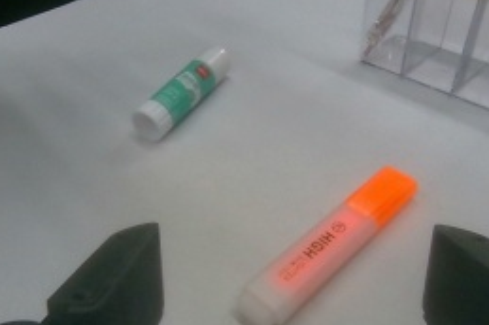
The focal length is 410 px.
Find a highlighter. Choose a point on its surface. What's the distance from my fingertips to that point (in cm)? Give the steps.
Where the fingertips would meet: at (288, 245), depth ≈ 11.2 cm
Highlighter: at (329, 250), depth ≈ 20.0 cm
Forward = object depth - fingertip depth = 20.0 - 11.2 = 8.8 cm
Right of the fingertips ≈ 2.7 cm
Down from the fingertips ≈ 0.8 cm
Distance = sqrt(forward^2 + right^2 + down^2) = sqrt(8.8^2 + 2.7^2 + 0.8^2) = 9.2 cm
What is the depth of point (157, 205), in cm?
25.0
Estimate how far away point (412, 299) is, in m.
0.196
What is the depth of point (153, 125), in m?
0.279
